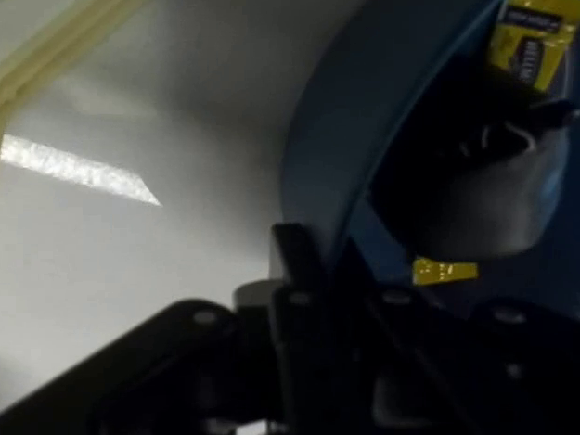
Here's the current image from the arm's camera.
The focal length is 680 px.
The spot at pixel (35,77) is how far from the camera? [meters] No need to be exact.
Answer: 0.16 m
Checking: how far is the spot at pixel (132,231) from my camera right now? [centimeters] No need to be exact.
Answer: 20 cm
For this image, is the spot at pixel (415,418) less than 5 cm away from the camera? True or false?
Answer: false
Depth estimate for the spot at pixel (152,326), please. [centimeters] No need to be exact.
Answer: 12 cm
